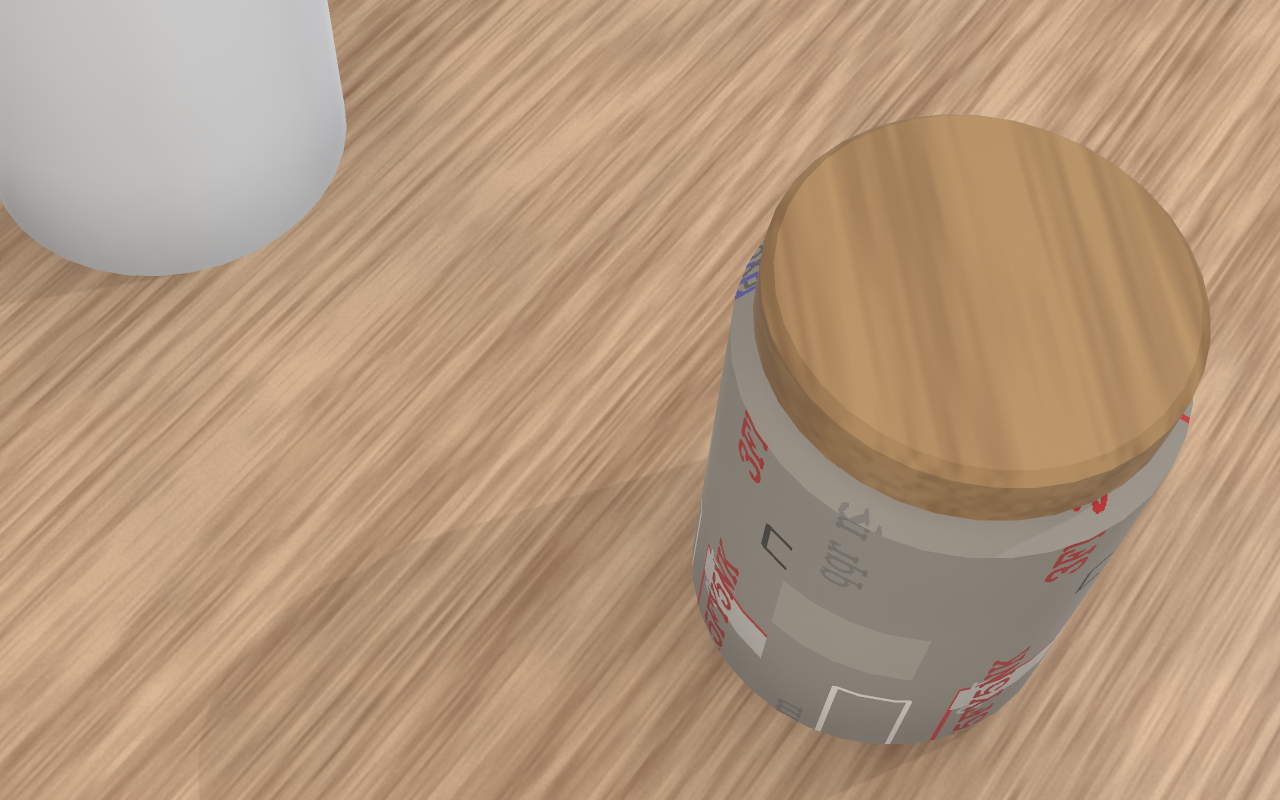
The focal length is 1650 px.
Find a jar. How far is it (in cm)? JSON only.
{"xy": [938, 420], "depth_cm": 25.3}
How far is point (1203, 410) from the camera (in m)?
0.392
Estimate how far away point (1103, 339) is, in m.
0.262
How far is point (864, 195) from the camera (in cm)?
27.4
